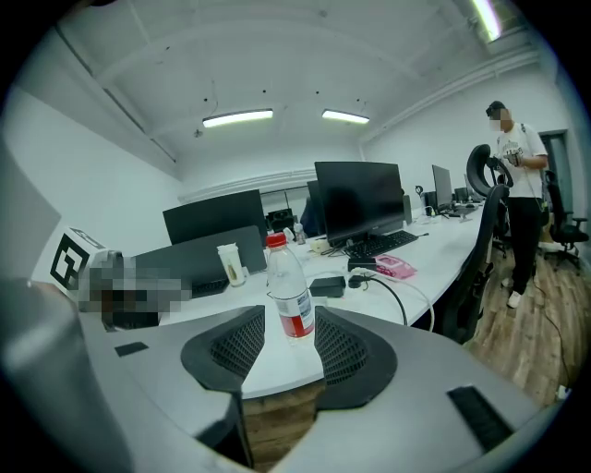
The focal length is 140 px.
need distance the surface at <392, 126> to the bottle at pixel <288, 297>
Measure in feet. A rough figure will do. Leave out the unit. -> 14
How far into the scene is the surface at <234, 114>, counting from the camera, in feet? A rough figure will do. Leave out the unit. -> 5
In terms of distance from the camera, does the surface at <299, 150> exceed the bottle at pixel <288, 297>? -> yes
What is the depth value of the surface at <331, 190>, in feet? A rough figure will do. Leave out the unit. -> 2
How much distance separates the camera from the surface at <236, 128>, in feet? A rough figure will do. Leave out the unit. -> 8
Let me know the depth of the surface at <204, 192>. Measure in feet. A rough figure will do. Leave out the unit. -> 9
